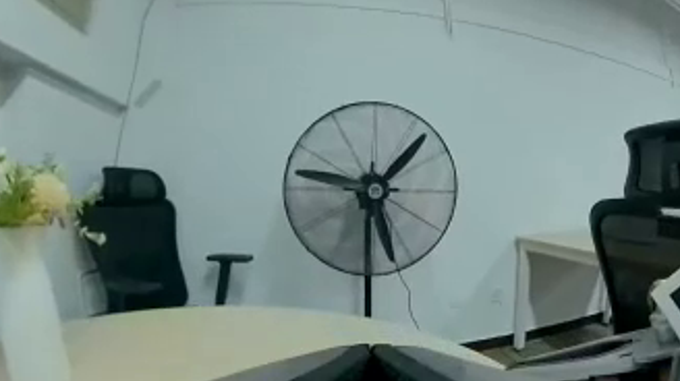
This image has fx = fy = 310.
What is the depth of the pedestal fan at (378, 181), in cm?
143.8
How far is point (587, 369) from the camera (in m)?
0.146
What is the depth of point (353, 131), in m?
1.391
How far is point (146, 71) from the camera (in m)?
1.448
